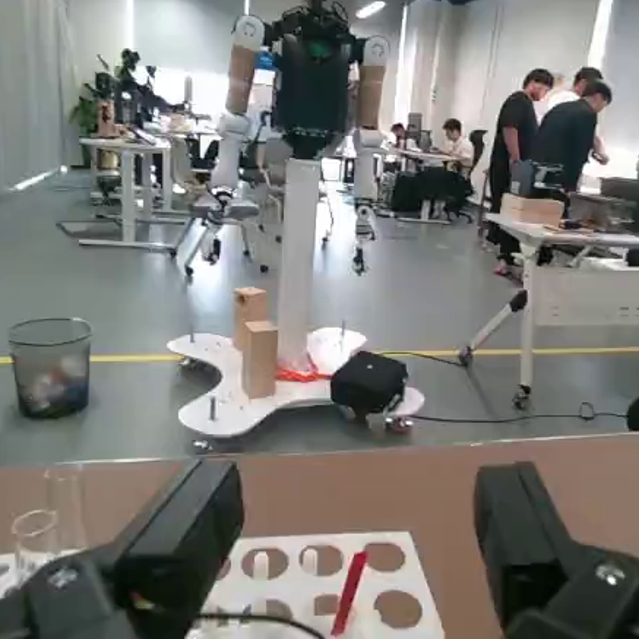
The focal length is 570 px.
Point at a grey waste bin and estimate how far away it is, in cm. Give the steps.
Position in the image: (48, 347)
Opposite edges: (50, 319), (50, 417)
Size in pixels = 417 - 319 = 98 px
Real size ≈ 34.1 cm
Depth = focal length × real size / size in pixels = 570 × 34.1 / 98 = 198.3 cm
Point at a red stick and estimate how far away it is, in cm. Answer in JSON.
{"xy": [357, 566], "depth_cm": 22.5}
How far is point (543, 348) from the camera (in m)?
3.103
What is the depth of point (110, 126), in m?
4.376
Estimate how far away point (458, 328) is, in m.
3.253
